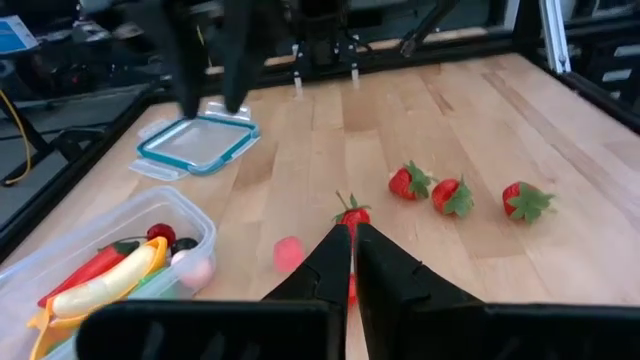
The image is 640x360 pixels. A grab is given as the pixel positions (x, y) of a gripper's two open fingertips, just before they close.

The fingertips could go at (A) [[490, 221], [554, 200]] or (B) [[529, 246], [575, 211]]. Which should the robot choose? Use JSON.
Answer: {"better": "A", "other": "slips"}

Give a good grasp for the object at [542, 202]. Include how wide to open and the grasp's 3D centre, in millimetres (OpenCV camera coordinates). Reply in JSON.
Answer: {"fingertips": [[491, 200], [553, 222]], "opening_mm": 51, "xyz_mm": [178, 25, 289]}

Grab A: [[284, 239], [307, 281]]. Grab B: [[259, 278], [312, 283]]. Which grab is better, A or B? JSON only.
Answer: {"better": "A", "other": "slips"}

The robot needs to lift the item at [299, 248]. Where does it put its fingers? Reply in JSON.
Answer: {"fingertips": [[265, 270], [315, 252]]}

